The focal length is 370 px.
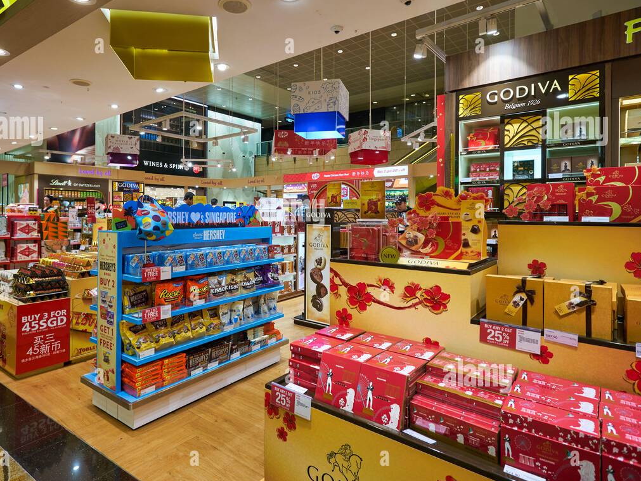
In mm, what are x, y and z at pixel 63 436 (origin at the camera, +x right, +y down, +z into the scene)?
(-1985, 1515, 2716)

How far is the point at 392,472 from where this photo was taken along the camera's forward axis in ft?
4.71

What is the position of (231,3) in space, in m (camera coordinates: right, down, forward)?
(-0.70, -1.86, 2.88)

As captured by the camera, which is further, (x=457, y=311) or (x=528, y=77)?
(x=528, y=77)

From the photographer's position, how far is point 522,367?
1.76 metres

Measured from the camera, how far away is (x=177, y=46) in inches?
120

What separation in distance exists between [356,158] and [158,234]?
5962 millimetres

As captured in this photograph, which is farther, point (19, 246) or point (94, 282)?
point (19, 246)

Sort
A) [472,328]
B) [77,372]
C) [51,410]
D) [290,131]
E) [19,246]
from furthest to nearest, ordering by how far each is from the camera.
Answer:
1. [290,131]
2. [19,246]
3. [77,372]
4. [51,410]
5. [472,328]

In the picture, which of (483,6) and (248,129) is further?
(248,129)

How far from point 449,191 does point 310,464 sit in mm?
1662

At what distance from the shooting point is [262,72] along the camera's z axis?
11665mm

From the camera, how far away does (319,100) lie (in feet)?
18.5

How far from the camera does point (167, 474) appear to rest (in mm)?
2389

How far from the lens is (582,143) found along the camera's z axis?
442cm

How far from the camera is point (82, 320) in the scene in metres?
4.19

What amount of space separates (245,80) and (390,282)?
12204 mm

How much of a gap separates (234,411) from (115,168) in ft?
43.8

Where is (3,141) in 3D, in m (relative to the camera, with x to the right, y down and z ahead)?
(-7.48, -2.32, 8.19)

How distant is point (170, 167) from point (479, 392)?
58.3 ft

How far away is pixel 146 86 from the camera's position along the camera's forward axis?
484 centimetres

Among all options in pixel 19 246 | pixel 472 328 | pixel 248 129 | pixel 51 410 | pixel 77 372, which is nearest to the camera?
pixel 472 328

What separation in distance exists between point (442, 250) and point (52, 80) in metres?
5.13
